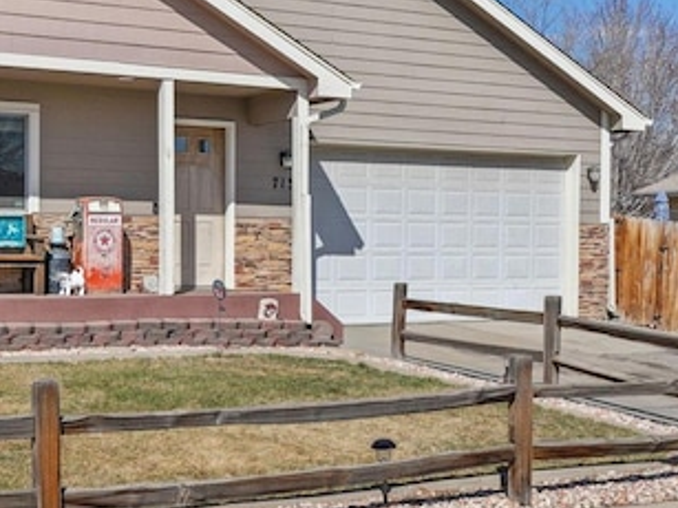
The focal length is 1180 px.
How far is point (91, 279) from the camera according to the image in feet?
44.1

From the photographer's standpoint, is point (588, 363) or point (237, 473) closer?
point (237, 473)

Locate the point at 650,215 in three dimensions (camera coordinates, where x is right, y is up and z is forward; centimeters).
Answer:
(828, 104, 3279)

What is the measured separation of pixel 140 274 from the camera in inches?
572

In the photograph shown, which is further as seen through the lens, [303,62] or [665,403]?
[303,62]

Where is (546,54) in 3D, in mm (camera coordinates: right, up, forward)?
(3044, 2959, 17911)

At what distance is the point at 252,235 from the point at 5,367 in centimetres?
508

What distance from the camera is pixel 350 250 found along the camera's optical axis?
54.3ft

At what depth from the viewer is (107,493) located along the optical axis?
5.82m

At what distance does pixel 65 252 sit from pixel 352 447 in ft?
20.1

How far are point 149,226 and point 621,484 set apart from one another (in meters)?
8.05

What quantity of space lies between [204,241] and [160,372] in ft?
14.3

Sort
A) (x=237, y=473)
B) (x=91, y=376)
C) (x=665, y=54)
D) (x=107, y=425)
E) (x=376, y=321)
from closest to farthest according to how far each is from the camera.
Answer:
(x=107, y=425), (x=237, y=473), (x=91, y=376), (x=376, y=321), (x=665, y=54)

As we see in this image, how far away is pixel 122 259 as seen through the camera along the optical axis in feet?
45.9

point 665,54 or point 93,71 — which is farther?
point 665,54

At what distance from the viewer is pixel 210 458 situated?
7940mm

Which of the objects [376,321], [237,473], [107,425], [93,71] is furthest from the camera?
[376,321]

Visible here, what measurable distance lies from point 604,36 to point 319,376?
87.5 feet

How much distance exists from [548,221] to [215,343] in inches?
277

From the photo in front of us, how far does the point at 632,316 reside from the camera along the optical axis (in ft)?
61.5

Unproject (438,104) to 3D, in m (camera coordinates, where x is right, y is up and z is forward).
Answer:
(1.41, 2.14, 17.23)

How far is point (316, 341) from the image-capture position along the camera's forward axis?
1409 cm

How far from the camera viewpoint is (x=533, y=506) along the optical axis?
7.35 m
